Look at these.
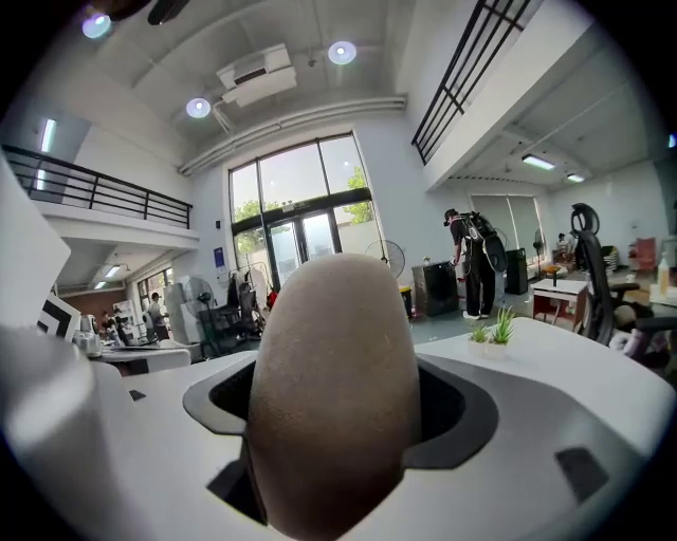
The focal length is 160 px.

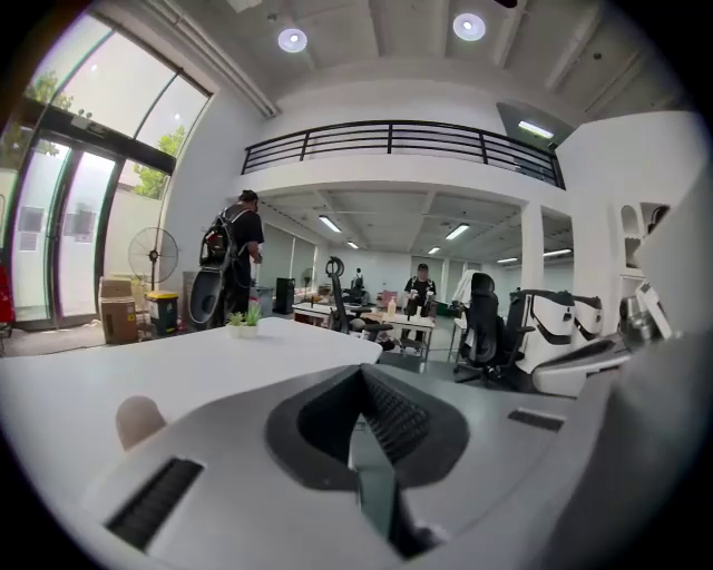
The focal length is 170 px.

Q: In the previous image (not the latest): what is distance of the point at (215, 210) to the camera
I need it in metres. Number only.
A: 3.43
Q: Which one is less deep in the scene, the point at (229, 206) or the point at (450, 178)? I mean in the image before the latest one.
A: point at (450, 178)
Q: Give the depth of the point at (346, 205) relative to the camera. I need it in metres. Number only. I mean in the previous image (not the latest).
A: 3.59
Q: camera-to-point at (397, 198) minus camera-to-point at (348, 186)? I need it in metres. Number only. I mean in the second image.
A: 0.65
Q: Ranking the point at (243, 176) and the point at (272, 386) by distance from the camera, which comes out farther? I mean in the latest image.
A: point at (243, 176)
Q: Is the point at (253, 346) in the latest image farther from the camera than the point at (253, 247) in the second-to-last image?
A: no
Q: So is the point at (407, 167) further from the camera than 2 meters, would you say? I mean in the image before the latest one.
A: yes
